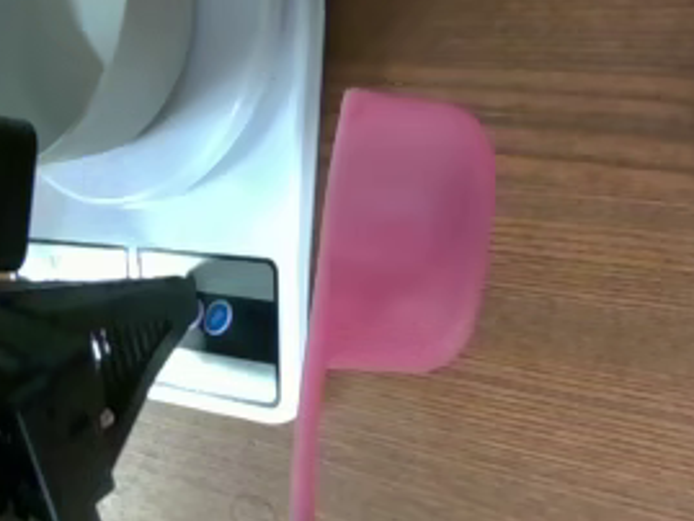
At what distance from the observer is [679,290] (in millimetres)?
253

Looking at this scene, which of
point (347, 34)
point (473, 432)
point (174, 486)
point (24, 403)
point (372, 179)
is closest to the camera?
point (372, 179)

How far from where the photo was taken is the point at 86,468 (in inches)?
9.27

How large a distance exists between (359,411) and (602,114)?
0.436 ft

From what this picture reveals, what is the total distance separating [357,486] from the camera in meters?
0.309

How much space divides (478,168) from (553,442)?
178 mm

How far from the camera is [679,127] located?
254 millimetres

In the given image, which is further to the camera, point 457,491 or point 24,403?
point 457,491

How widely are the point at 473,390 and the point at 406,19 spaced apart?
0.432 ft

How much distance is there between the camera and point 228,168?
0.307m

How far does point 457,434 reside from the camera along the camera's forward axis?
0.289 m

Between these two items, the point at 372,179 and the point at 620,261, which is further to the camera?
the point at 620,261

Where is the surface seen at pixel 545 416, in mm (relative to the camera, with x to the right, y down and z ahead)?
(65, 51, 274)

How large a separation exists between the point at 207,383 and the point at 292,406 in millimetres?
40

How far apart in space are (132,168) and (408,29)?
113 mm

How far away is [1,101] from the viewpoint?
322mm

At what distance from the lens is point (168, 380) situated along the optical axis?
334mm

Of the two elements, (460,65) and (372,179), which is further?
(460,65)

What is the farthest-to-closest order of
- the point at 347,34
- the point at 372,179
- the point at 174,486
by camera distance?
1. the point at 174,486
2. the point at 347,34
3. the point at 372,179

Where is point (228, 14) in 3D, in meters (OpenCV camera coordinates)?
(-0.041, -0.085, 0.290)

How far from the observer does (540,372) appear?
0.275 meters

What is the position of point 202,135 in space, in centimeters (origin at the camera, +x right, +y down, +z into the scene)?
(-5.1, -4.4, 29.8)

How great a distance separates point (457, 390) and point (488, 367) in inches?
0.56
